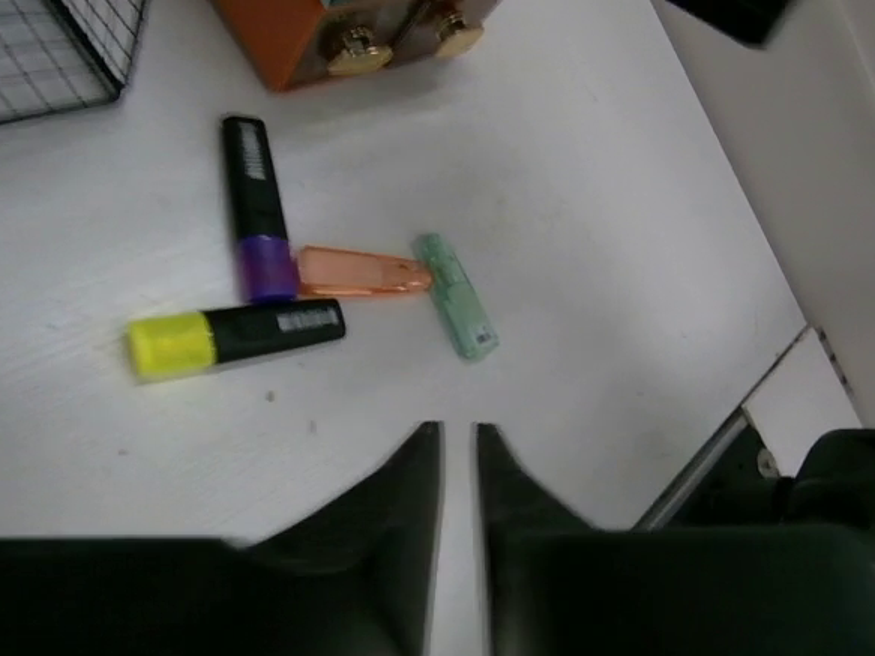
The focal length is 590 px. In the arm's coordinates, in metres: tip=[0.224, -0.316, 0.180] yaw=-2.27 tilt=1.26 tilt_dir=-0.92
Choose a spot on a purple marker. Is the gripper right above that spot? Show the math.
Purple marker: at (270, 281)
Where the gripper would land: (265, 491)
Offset right in the picture ≈ -0.013 m
Offset up in the picture ≈ 0.104 m
Picture right, in the arm's axes = (cos(yaw), sin(yaw)) = (cos(-2.27), sin(-2.27)) = (-0.644, -0.765)
Picture up, in the arm's axes = (-sin(yaw), cos(yaw)) = (0.765, -0.644)
Move = offset right × picture right + offset up × picture up = -0.013 × (-0.644, -0.765) + 0.104 × (0.765, -0.644) = (0.088, -0.057) m
Goal = tip + move = (0.224, -0.316) + (0.088, -0.057) = (0.312, -0.373) m
Length of the move = √(0.088² + (-0.057)²) = 0.105 m
Lined up (within 0.02 m)? 0.105 ≥ 0.02, so no
